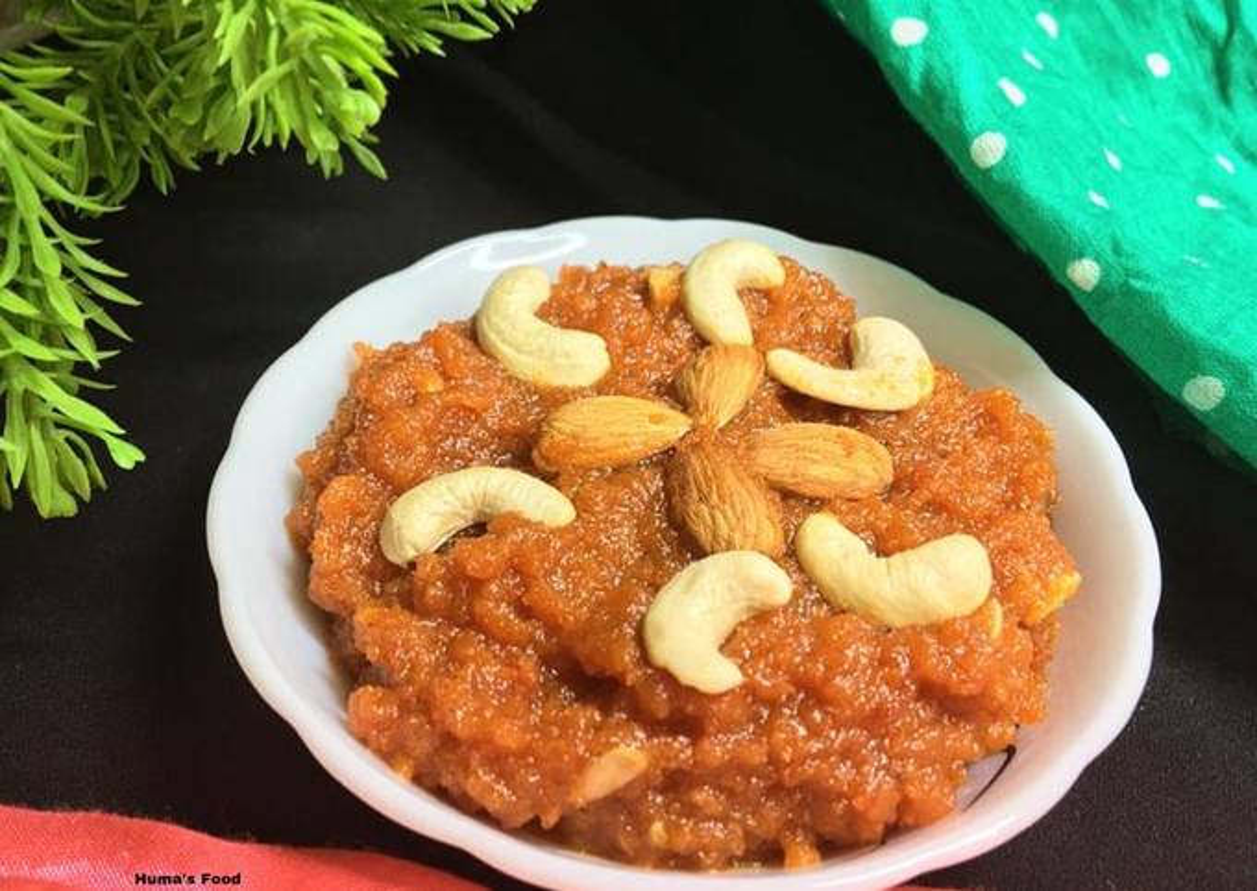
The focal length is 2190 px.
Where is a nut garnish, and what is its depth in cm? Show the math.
Position in the image: (893, 575)
Endpoints: (799, 557), (989, 592)
Size in the image = √((989 − 799)² + (592 − 557)²) = 193 px
True size ≈ 2.7 cm
Distance from the camera = focal length × true size ÷ size in the image = 2190 × 2.7 ÷ 193 = 30.6 cm
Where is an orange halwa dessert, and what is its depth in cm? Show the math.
Position in the image: (683, 570)
Endpoints: (289, 520), (1054, 614)
Size in the image = √((1054 − 289)² + (614 − 520)²) = 771 px
True size ≈ 10.8 cm
Distance from the camera = focal length × true size ÷ size in the image = 2190 × 10.8 ÷ 771 = 30.7 cm
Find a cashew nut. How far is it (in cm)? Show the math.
Position in the image: (466, 509)
Endpoints: (379, 527), (555, 488)
Size in the image = √((555 − 379)² + (527 − 488)²) = 180 px
True size ≈ 2.6 cm
Distance from the camera = focal length × true size ÷ size in the image = 2190 × 2.6 ÷ 180 = 31.6 cm
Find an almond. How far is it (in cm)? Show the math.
Position in the image: (607, 433)
Endpoints: (536, 444), (688, 418)
Size in the image = √((688 − 536)² + (444 − 418)²) = 154 px
True size ≈ 2.3 cm
Distance from the camera = focal length × true size ÷ size in the image = 2190 × 2.3 ÷ 154 = 32.7 cm
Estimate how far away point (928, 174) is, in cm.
40.5
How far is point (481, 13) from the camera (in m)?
0.323
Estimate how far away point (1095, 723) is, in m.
0.308
